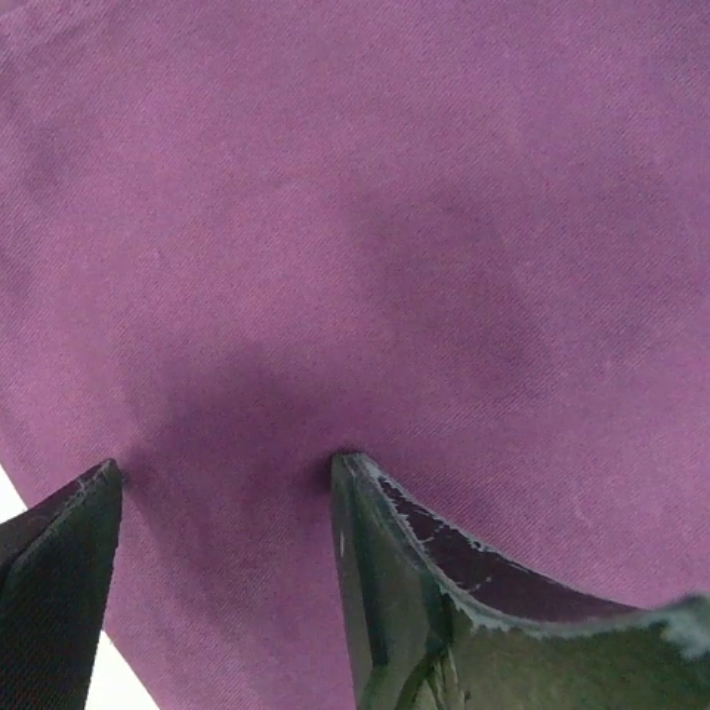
how far ahead along the gripper direction is the fabric at x=460, y=222
In centimeters, please. A rough figure will do. 4 centimeters forward.
Could you tell me how far to the left or right the fabric at x=460, y=222 is from the fingers? In centimeters, please. A rough figure will do. Looks like 5 centimeters to the right.
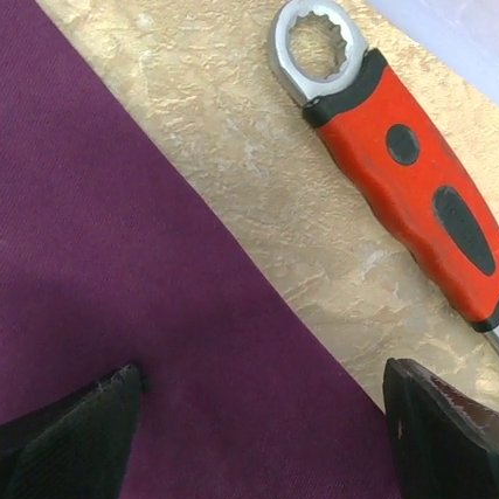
how far ahead along the gripper direction is the red-handled wrench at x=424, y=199
In centimeters, please. A rough figure will do. 5 centimeters forward.
Could you tell me how far to the left or right the cloth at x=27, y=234 is from the fingers? In centimeters, please. A rough figure will do. Looks like 7 centimeters to the left.
